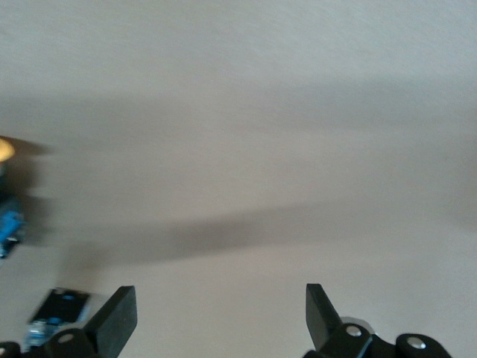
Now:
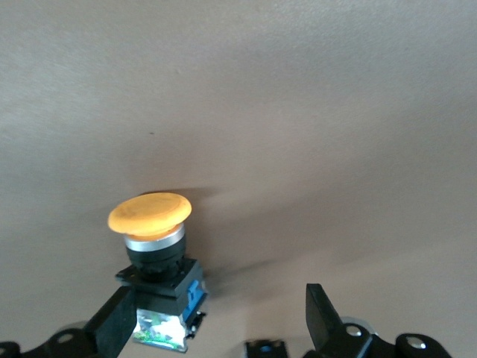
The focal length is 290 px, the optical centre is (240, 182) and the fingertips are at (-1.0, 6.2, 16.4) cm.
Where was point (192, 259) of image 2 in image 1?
[10, 193]
